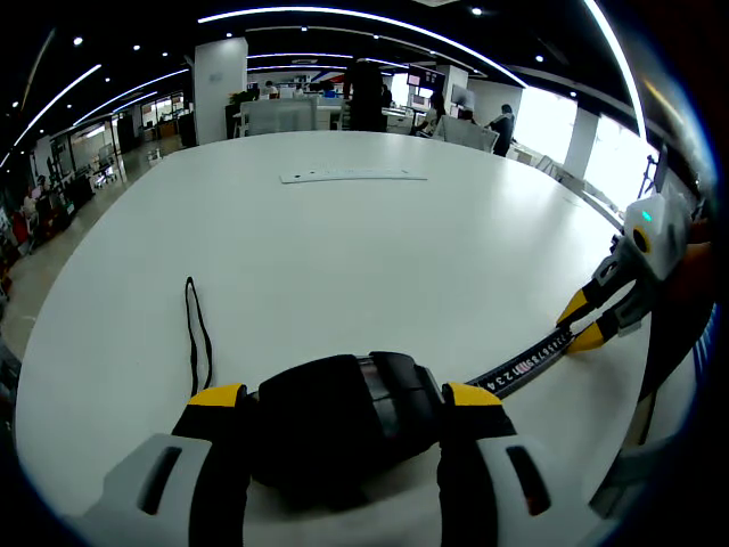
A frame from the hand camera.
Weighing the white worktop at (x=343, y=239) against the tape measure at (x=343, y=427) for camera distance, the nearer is the tape measure.
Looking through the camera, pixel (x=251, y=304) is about 7 in away.
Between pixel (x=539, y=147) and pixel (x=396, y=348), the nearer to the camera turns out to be pixel (x=396, y=348).
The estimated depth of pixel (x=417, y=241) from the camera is 11 in.
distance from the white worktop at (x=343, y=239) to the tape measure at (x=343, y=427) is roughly 9 in
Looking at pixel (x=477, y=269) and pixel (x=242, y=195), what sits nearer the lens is pixel (x=477, y=269).
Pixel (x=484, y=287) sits 9 in from the camera.
